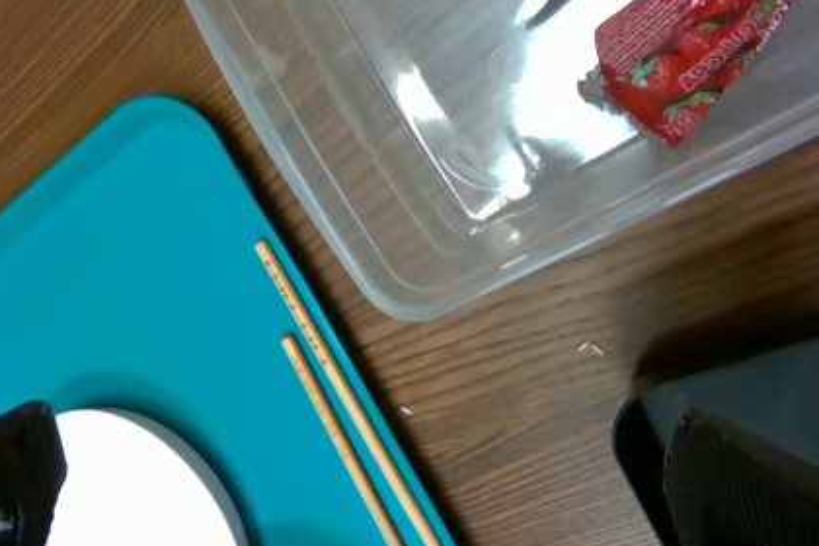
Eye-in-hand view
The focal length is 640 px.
(1) If I widen the canvas only on the side where the red wrapper near (681,41) lies relative to the gripper, do I extend the right or left edge?
Solution: right
(2) Suppose a depth sensor's output is colored so far things are bright and near things are dark. Which of the red wrapper near (681,41) or the wooden stick near (309,326) shows up darker?
Solution: the red wrapper
(3) Would an arrow drawn from the gripper pointing away from the red wrapper near (681,41) aim to the right or left?
Solution: left
